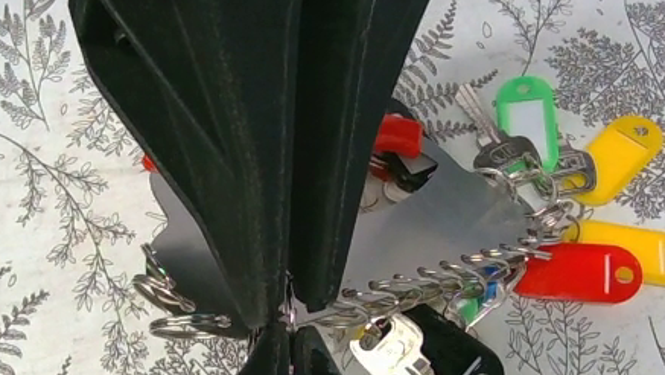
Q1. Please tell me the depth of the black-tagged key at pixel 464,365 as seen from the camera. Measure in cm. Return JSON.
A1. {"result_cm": 20.2}

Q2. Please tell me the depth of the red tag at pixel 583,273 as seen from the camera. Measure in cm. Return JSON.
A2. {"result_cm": 21.2}

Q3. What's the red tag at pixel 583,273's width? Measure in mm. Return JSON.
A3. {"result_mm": 21}

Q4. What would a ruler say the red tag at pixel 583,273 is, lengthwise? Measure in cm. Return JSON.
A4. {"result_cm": 4.0}

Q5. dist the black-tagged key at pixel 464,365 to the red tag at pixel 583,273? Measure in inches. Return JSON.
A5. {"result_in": 2.2}

